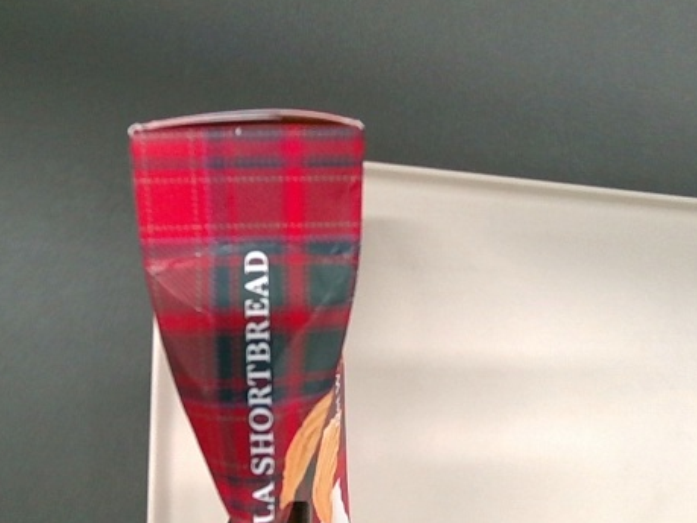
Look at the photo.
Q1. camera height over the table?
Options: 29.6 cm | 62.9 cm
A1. 29.6 cm

